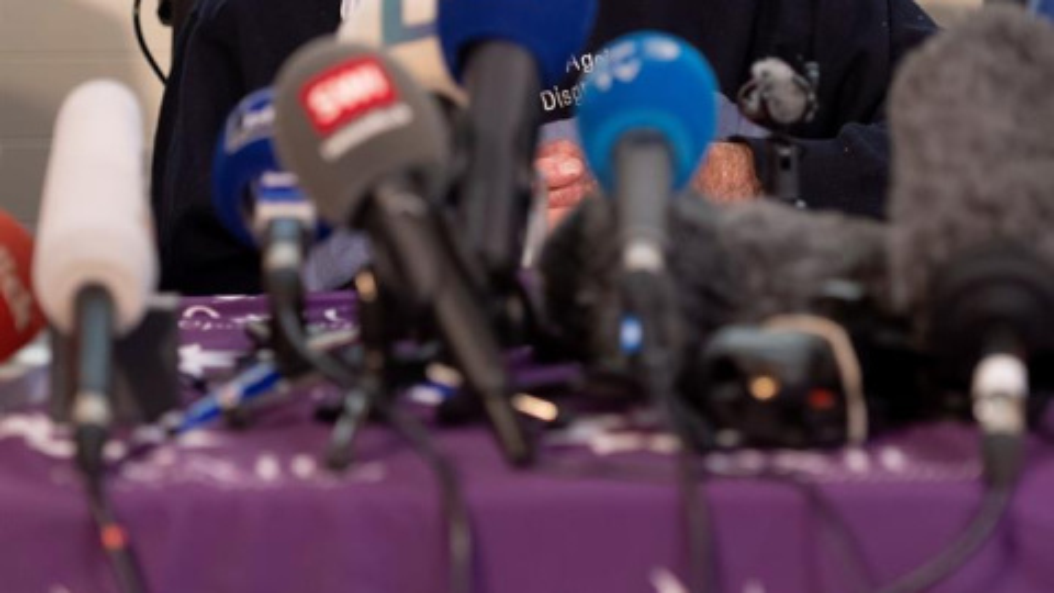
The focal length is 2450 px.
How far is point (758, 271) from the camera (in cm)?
136.7
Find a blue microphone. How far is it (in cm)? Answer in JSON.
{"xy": [646, 132], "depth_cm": 137.2}
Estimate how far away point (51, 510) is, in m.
1.278
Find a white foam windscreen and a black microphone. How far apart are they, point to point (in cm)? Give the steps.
White foam windscreen: at (95, 207), depth ≈ 135.2 cm
Black microphone: at (389, 198), depth ≈ 127.5 cm
Gap in the image plane ≈ 16.6 cm
Depth gap = 135.2 - 127.5 = 7.7 cm
Straight-line distance = sqrt(gap in the image plane^2 + depth gap^2) = sqrt(16.6^2 + 7.7^2) = 18.3 cm
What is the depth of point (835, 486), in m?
1.260
